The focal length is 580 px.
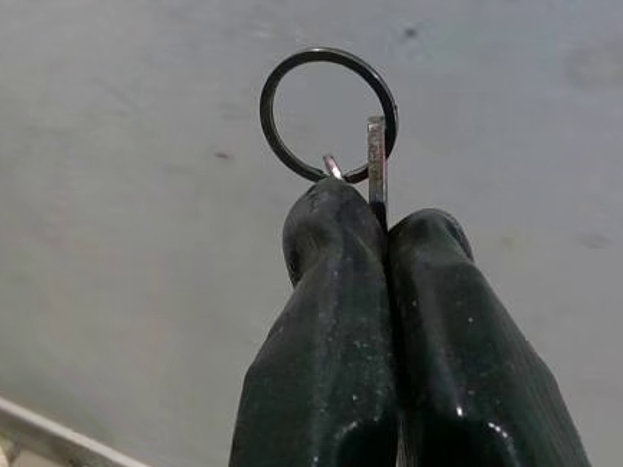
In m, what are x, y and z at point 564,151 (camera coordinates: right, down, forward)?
(0.221, -0.071, 0.490)

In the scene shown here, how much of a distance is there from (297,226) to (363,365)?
38 millimetres

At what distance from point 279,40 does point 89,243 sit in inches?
16.64

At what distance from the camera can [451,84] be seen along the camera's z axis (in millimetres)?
506

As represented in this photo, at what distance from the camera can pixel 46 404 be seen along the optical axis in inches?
37.97

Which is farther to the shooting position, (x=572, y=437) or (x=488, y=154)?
(x=488, y=154)

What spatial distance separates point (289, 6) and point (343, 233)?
1.657 ft

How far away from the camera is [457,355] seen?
6.1 centimetres

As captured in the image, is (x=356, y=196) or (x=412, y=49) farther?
(x=412, y=49)

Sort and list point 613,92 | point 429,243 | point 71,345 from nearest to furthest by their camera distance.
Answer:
1. point 429,243
2. point 613,92
3. point 71,345

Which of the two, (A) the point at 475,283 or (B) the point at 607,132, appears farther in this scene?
(B) the point at 607,132

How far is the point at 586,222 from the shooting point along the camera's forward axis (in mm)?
506

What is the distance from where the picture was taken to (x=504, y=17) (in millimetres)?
468

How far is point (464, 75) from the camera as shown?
19.66 inches

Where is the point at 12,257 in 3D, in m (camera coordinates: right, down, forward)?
(-0.434, 0.035, 0.867)

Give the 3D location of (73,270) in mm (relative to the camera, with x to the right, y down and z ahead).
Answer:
(-333, 52, 835)

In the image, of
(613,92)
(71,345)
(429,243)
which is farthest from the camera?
(71,345)

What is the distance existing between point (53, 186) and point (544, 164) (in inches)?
25.26

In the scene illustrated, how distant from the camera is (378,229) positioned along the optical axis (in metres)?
0.097

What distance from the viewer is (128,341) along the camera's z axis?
0.839 m

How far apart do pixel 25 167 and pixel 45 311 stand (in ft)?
0.699

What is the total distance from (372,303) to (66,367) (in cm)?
93.9

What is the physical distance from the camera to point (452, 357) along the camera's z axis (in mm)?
61
